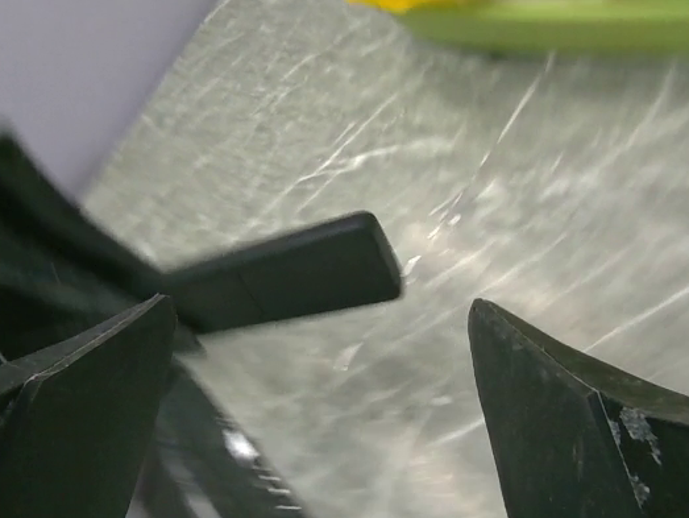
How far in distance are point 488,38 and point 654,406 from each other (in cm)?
41.8

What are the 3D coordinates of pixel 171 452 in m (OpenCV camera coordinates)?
(-0.161, 0.181, 0.484)

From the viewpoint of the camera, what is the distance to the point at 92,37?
2.231 feet

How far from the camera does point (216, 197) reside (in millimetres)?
580

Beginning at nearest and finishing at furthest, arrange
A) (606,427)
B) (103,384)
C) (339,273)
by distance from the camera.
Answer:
(606,427), (103,384), (339,273)

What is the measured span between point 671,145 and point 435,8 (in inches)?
7.86

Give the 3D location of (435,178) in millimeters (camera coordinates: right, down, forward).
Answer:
(78, -69, 444)

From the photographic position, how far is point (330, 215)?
1.602 feet

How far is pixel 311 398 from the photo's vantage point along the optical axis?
0.433 m

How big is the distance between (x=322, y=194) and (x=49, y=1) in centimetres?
45.2

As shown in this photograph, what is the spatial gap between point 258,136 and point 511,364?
1.668 ft

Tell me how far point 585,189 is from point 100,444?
1.194 feet

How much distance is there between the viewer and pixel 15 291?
0.204m

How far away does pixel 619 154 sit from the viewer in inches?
14.65

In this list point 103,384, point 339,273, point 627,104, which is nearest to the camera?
point 103,384

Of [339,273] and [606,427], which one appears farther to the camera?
[339,273]

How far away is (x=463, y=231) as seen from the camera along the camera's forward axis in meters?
0.414

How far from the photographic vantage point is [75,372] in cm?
9.5

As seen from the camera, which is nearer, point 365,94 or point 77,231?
point 77,231

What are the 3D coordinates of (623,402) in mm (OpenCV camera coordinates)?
(41, 21, 77)

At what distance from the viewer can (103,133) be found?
2.455 ft

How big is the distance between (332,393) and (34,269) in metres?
0.273

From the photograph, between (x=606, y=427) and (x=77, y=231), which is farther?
(x=77, y=231)
